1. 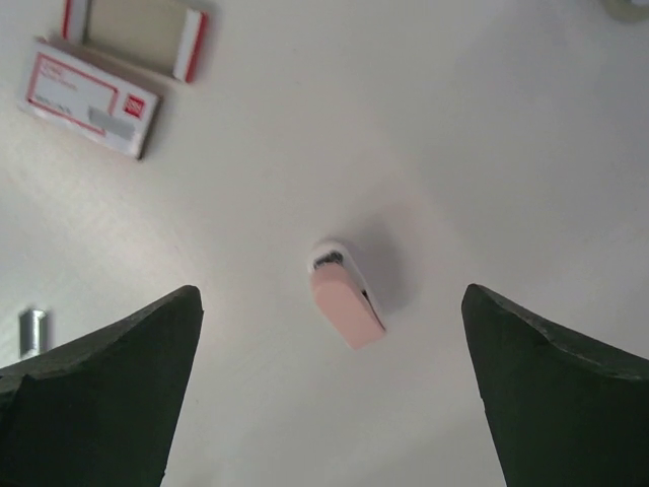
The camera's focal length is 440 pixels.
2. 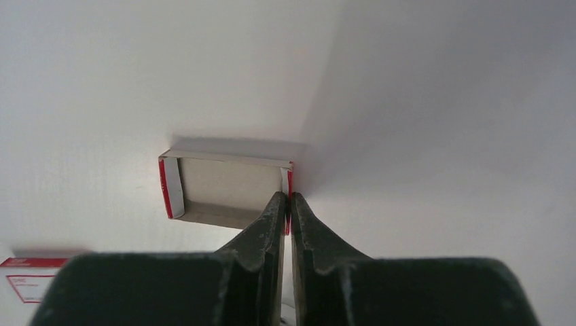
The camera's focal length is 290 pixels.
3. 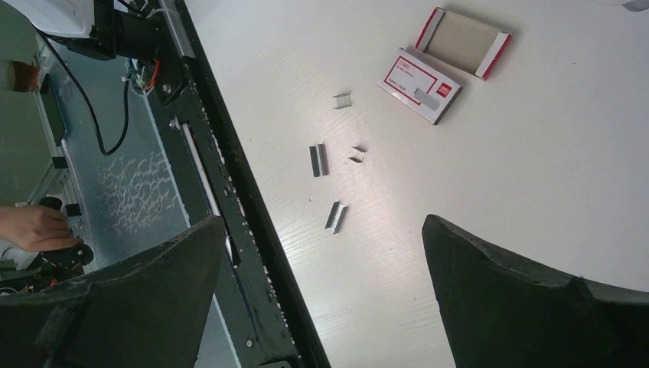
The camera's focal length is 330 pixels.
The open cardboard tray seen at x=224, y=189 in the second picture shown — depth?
6.2 in
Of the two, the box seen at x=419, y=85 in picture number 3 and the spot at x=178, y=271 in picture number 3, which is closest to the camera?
the spot at x=178, y=271 in picture number 3
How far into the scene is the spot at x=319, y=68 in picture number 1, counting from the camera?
9.4 in
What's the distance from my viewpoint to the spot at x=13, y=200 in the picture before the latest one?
7.4 in
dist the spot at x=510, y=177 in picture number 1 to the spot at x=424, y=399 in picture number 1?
6.3 in
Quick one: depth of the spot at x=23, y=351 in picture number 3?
2.1 in
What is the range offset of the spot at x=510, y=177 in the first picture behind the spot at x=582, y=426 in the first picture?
7.0 in
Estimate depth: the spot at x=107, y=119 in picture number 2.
6.0 in
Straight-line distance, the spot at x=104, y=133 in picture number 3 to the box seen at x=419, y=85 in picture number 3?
25.0 in
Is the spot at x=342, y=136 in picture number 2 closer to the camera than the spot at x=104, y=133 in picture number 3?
yes
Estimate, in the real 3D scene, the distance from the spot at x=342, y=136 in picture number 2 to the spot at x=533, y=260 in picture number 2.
4.7 in
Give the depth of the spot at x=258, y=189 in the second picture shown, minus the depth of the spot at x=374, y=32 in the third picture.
-6.6 in
